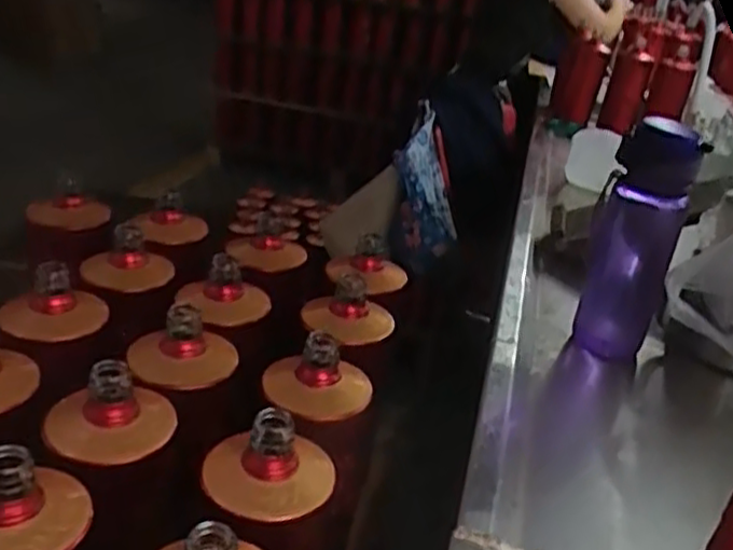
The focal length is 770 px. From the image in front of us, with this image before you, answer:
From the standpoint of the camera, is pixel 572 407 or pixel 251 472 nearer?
pixel 251 472

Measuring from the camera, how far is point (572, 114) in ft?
5.772

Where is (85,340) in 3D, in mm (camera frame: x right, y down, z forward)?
(-212, 49, 582)

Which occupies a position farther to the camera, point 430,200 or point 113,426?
point 430,200

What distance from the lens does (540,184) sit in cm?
131.1

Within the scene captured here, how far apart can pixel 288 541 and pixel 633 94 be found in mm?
1648

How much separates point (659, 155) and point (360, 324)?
324mm

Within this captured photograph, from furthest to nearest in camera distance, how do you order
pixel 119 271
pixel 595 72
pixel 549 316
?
pixel 595 72
pixel 549 316
pixel 119 271

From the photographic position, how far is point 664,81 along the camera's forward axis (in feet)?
5.644

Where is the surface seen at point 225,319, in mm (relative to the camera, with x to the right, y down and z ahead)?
(-115, 36, 628)

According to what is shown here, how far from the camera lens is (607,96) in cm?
180.3

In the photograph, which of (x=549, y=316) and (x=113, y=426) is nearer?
(x=113, y=426)

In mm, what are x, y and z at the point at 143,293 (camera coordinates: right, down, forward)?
(-192, 16, 664)

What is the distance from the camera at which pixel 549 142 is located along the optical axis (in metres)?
1.574

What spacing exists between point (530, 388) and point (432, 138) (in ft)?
2.522

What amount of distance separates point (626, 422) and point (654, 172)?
0.234 metres

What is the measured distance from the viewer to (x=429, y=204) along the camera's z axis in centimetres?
141.5

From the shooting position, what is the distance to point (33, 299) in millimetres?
584

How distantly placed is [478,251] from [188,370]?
0.991 m

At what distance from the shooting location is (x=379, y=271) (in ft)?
2.458

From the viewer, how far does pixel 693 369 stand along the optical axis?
33.47 inches

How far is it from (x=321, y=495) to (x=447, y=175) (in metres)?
1.039

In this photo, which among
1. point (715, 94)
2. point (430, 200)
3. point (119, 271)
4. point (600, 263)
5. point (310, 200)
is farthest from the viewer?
point (715, 94)
